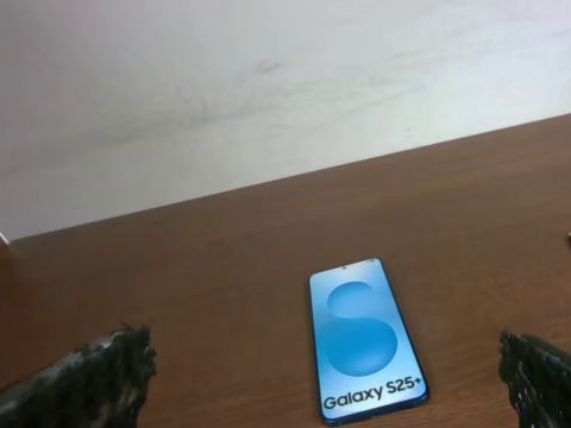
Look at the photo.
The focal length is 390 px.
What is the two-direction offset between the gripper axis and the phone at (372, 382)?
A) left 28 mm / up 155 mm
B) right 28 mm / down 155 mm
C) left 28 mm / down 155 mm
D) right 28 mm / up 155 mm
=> B
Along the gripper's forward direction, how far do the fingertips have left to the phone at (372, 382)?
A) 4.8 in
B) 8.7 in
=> A
